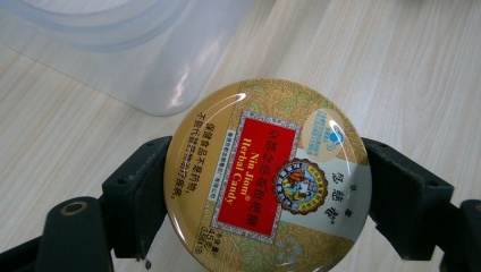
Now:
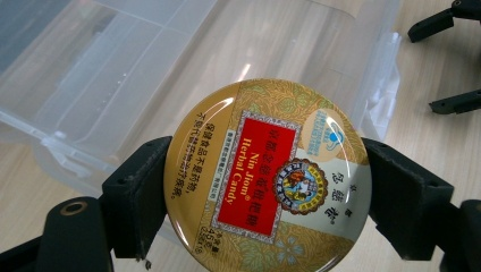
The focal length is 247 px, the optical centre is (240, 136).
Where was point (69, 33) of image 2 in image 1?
out of view
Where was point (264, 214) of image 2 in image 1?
moved
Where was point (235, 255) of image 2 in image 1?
moved
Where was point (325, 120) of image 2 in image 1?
moved
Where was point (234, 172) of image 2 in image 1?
moved
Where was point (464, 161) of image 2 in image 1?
[415, 33]
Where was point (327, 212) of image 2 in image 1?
moved
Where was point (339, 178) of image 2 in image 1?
moved
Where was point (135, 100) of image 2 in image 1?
out of view
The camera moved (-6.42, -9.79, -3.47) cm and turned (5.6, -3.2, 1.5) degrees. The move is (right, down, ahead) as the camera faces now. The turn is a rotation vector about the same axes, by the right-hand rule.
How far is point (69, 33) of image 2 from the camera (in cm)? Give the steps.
Match in image 1: out of view, so can't triangulate
Depth ~ 31.4 cm
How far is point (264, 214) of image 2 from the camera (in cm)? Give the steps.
Match in image 1: it moved, so can't triangulate
Depth ~ 7.6 cm
